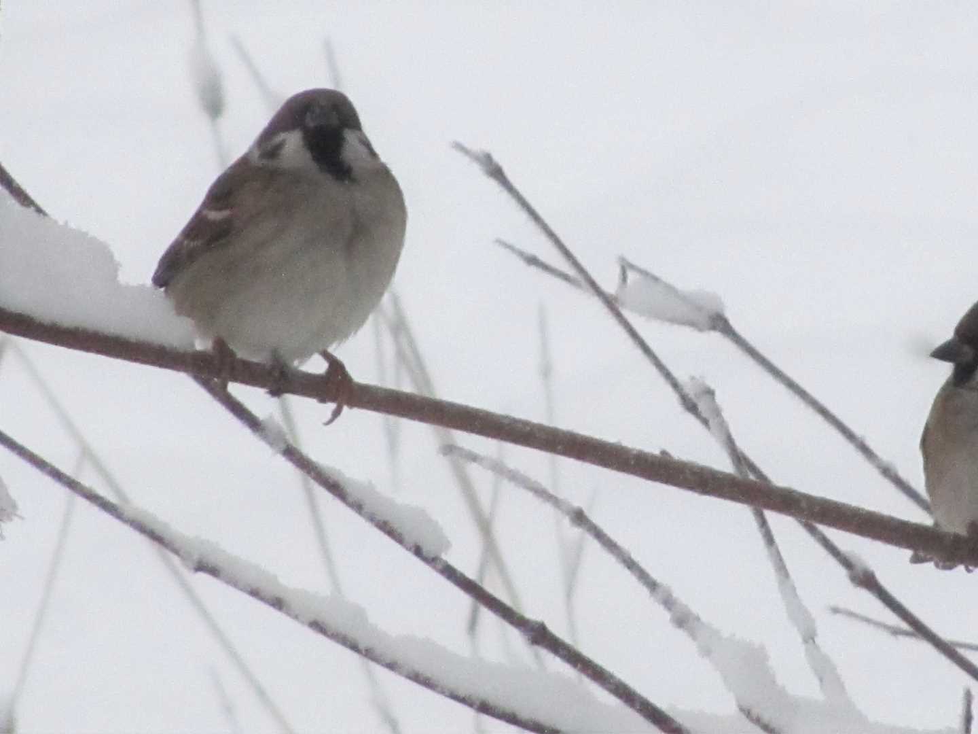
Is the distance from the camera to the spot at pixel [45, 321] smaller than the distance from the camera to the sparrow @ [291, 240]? Yes
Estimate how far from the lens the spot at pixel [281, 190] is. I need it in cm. Around 82.8 cm
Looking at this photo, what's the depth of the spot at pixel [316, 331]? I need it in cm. Around 80.6 cm
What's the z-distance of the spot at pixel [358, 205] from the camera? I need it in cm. Around 82.7 cm
